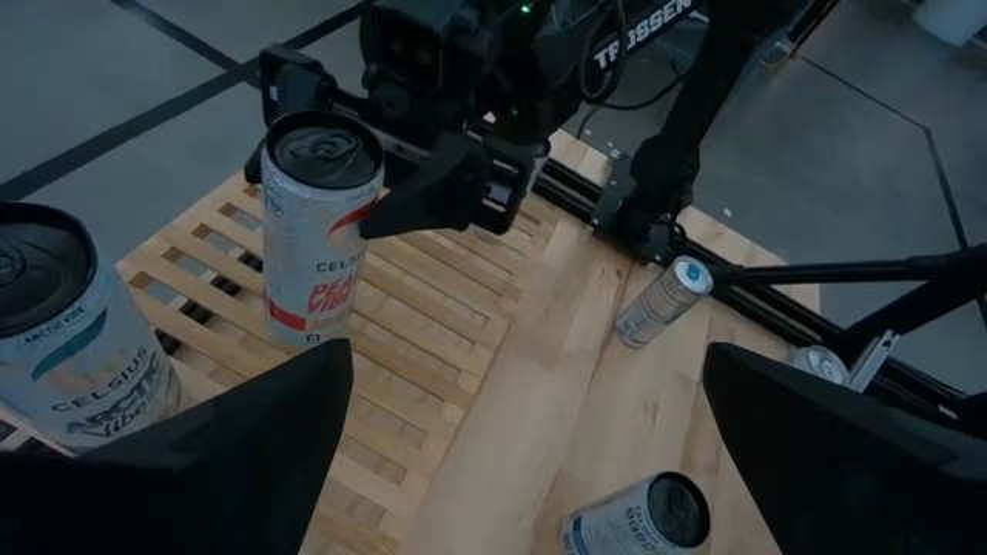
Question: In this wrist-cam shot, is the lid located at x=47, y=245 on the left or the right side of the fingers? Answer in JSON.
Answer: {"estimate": "left"}

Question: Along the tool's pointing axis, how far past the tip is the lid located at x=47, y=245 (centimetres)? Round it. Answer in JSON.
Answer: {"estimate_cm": 7}

